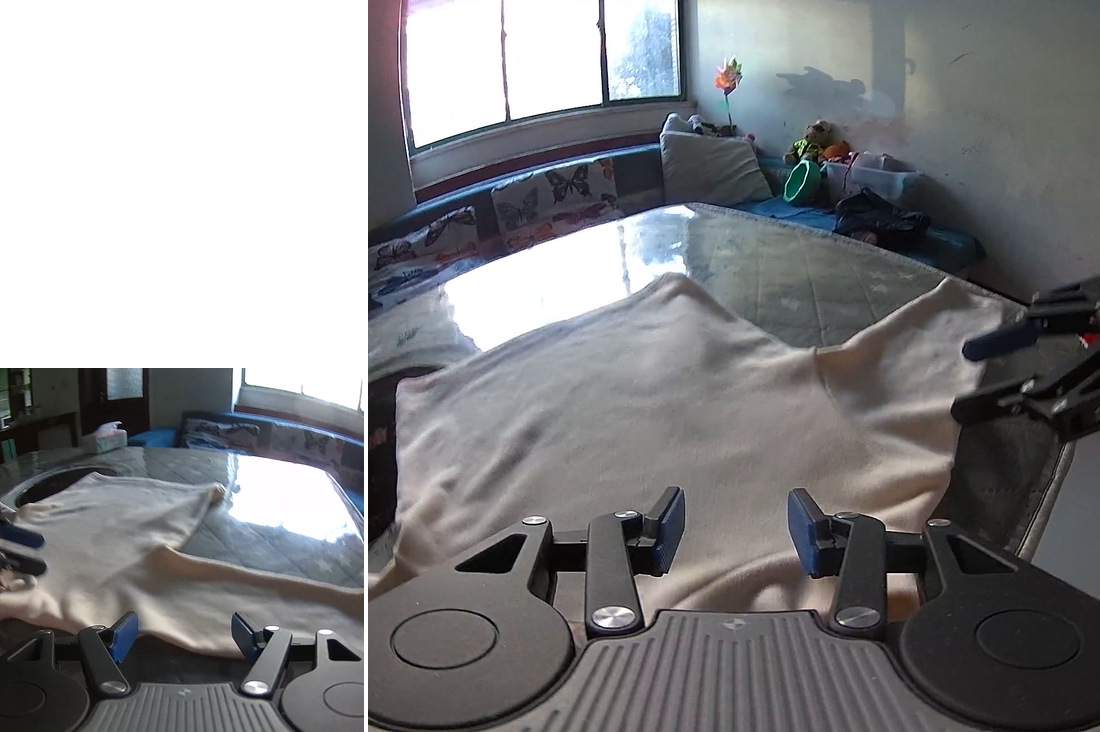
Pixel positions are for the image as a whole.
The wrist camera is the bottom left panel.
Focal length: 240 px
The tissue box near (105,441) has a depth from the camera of 66.8 cm.
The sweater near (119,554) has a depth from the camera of 25.2 cm.
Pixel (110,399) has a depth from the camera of 231.9 cm.
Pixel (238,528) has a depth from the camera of 31.4 cm.
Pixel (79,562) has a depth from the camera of 24.1 cm.
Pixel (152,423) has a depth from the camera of 210.3 cm.
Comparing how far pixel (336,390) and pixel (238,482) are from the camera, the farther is pixel (336,390).
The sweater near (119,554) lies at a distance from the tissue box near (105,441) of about 56.2 cm.
